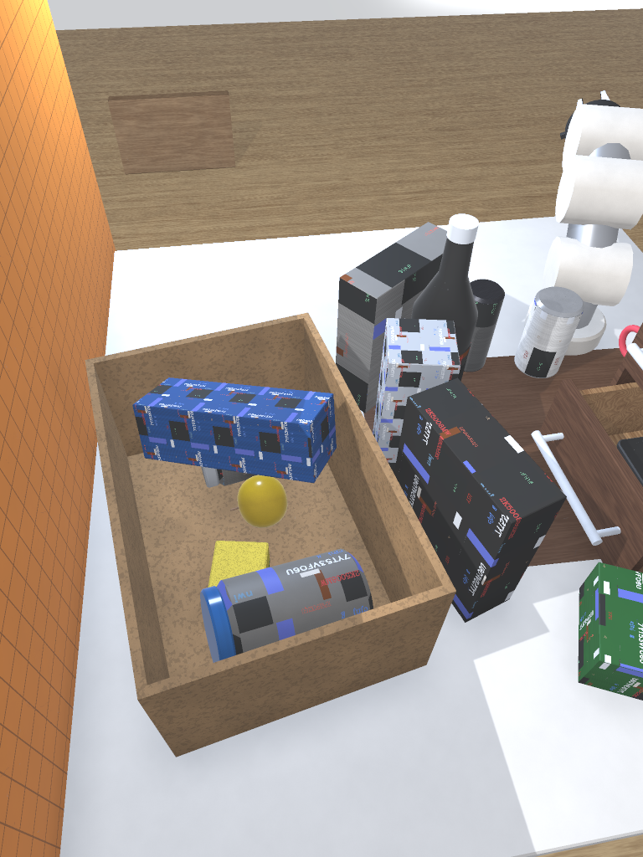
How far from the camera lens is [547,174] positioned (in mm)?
2959

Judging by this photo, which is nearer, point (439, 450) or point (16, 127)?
point (439, 450)

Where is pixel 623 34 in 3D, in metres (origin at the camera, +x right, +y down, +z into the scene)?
(2.090, -2.728, 4.270)

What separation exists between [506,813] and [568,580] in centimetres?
25.5

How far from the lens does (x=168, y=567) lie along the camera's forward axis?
2.301ft

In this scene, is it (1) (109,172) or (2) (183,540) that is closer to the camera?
(2) (183,540)

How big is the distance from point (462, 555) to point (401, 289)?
0.324 metres

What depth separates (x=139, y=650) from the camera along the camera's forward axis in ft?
1.549

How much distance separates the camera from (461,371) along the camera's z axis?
76.1 centimetres

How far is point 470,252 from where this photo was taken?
0.650m

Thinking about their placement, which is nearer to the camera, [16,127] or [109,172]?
[16,127]

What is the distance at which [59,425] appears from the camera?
0.664 meters

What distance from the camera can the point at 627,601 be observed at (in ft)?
2.031

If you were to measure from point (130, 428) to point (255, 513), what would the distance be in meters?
0.203

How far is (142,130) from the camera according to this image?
275.7cm

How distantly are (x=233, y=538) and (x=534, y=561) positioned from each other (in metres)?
0.353

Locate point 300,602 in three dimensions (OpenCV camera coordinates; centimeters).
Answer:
(-1.9, 15.6, 55.2)
